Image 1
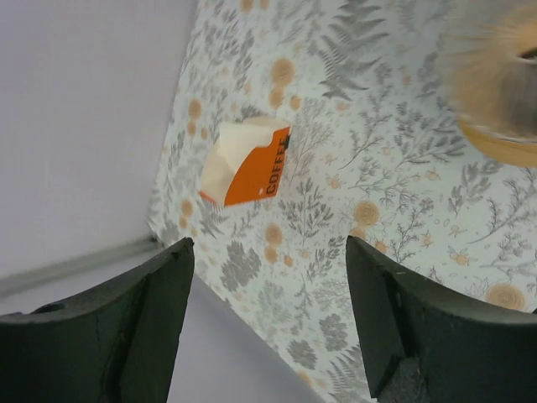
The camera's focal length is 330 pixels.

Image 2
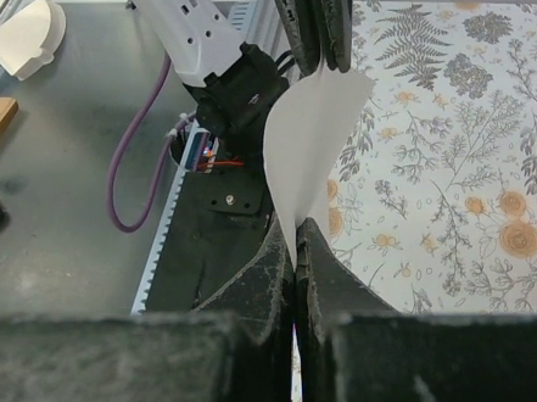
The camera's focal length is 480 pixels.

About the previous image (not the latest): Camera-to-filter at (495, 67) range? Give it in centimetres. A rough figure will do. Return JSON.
{"answer_cm": 26}

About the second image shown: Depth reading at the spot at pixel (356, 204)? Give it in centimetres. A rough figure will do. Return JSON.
{"answer_cm": 53}

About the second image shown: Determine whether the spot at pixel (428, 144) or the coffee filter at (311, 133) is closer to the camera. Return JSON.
{"answer": "coffee filter at (311, 133)"}

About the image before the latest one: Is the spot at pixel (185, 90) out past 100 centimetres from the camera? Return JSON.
{"answer": false}

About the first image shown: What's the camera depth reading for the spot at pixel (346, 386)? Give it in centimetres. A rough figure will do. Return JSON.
{"answer_cm": 57}

